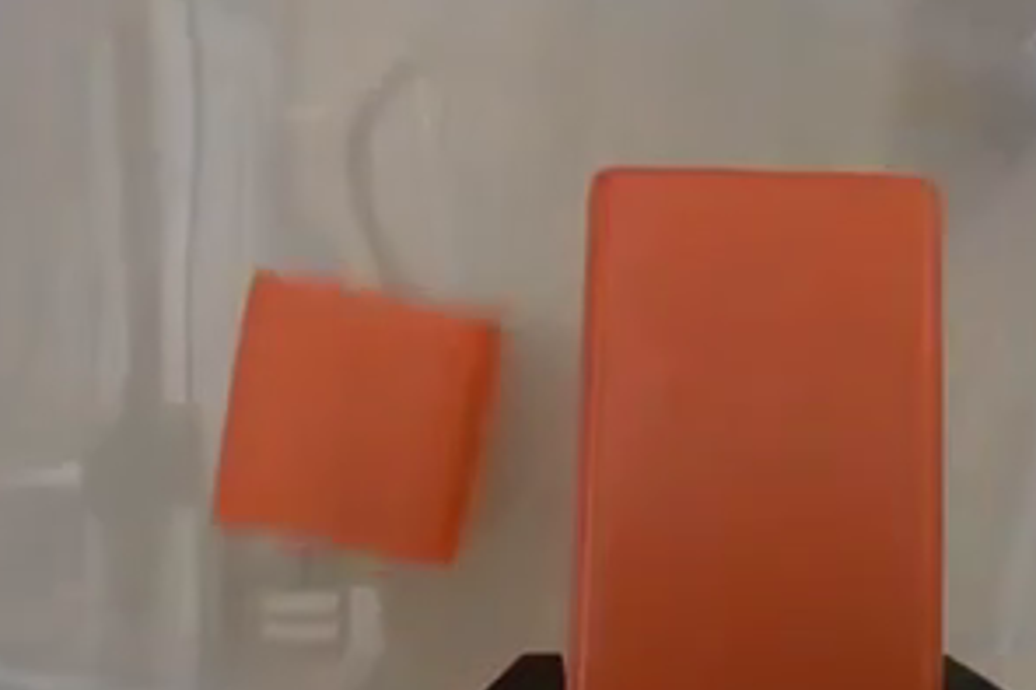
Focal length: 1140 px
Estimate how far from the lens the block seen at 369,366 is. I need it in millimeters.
131 mm
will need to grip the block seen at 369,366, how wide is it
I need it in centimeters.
2.9 cm
